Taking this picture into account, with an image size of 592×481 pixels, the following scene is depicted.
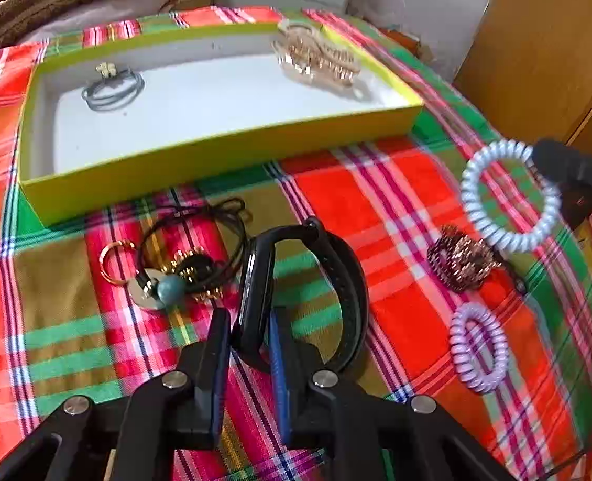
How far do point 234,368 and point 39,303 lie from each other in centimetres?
9.6

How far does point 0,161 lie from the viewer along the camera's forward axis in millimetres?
143

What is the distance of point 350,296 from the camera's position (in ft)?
0.46

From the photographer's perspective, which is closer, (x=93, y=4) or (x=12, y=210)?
(x=12, y=210)

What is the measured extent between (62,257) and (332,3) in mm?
941

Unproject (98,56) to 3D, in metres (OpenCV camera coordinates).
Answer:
(-0.153, -0.150, 0.192)

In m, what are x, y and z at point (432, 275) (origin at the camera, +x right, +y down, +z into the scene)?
(0.082, 0.021, 0.180)

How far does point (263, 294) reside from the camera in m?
0.12

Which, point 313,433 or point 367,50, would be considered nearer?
point 313,433

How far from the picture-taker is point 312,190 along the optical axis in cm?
18.8

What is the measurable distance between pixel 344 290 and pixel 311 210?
2.16 inches

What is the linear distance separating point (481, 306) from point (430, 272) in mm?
39

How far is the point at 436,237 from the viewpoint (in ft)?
0.65

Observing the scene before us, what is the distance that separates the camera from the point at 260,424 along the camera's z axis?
0.381 feet

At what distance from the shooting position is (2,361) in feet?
0.30

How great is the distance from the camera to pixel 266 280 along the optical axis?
0.387 ft

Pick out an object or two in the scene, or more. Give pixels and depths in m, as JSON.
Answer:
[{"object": "black watch", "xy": [258, 287], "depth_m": 0.115}]

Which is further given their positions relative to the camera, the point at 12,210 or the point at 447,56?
the point at 447,56
